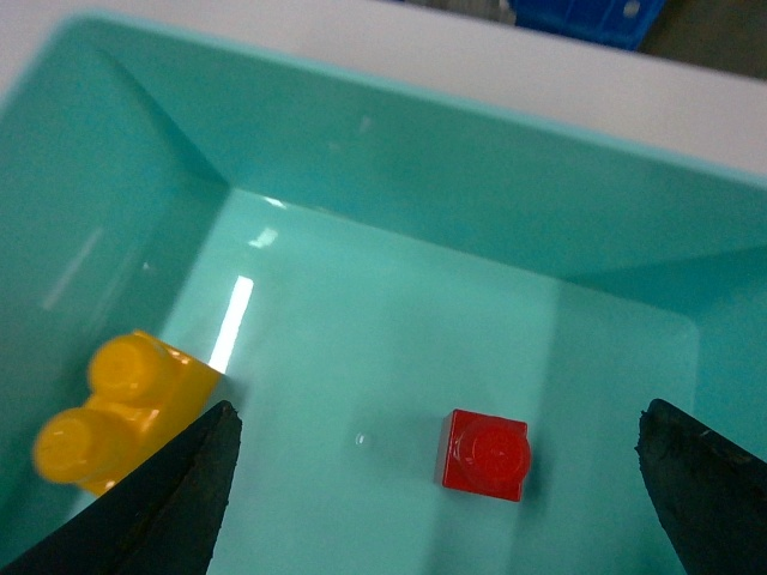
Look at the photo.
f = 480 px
how much do i slide the jaws over and up or down so they're lined up on the red block
Measure in metres. Reply in plain English. Go 0.026 metres to the right and 0.067 metres down.
Distance between end-effector fingertips and the yellow-orange two-stud brick in metres? Reply in plain English. 0.148 metres from the fingertips.
Tool tip moves 0.02 metres along its heading. Still short of the red block afterwards? Return a boolean. true
